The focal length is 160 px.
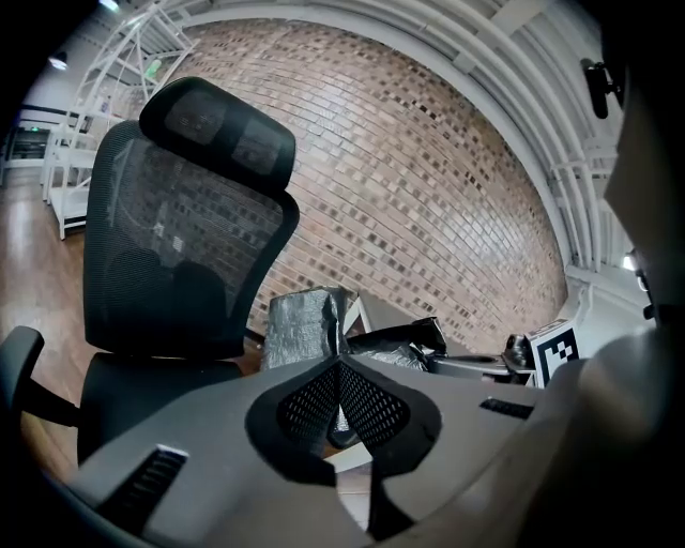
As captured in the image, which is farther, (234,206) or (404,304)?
(404,304)

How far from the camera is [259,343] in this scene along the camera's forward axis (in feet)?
3.463

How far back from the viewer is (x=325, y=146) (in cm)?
75.7

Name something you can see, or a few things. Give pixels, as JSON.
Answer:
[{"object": "plastic sheet", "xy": [302, 324]}]

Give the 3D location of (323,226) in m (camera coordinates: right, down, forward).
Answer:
(-0.102, -0.250, 0.877)

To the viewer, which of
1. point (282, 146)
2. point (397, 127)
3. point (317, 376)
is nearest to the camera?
point (317, 376)

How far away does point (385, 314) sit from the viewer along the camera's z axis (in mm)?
805

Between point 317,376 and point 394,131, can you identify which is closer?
point 317,376

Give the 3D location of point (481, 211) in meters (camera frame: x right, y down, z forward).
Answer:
(0.968, -0.419, 0.886)

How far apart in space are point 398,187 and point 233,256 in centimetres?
88.0

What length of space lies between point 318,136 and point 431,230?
34.00 inches

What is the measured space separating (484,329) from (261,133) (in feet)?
6.416

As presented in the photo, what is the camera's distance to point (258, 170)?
0.298 m

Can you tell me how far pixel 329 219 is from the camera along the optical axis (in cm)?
87.0

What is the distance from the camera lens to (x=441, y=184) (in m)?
0.836

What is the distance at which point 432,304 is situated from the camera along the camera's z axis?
3.459 ft

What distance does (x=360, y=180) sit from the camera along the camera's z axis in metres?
0.819

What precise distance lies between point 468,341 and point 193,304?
1858 millimetres
